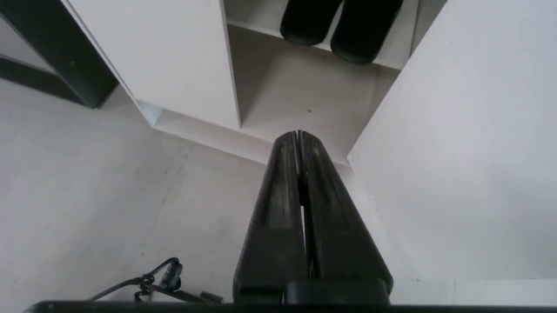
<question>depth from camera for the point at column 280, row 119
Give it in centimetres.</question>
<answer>73.3 cm</answer>
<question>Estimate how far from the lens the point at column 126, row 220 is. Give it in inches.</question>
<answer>30.3 in</answer>
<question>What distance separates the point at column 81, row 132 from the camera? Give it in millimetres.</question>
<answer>857 mm</answer>
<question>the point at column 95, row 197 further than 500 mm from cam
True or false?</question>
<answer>true</answer>
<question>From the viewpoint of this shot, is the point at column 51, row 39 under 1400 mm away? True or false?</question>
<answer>true</answer>
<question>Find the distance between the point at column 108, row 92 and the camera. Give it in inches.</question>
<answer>35.5 in</answer>
